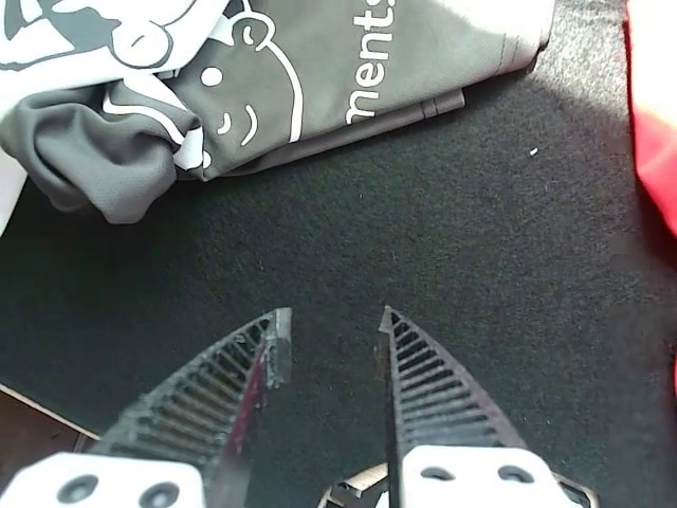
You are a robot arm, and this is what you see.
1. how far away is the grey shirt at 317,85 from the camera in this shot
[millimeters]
223 millimeters
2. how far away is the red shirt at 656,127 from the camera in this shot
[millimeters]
212 millimeters
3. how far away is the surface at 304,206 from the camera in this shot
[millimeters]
248 millimeters
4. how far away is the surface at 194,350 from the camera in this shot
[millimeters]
265 millimeters
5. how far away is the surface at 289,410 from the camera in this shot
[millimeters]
255 millimeters
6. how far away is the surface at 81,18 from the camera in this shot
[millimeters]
219 millimeters
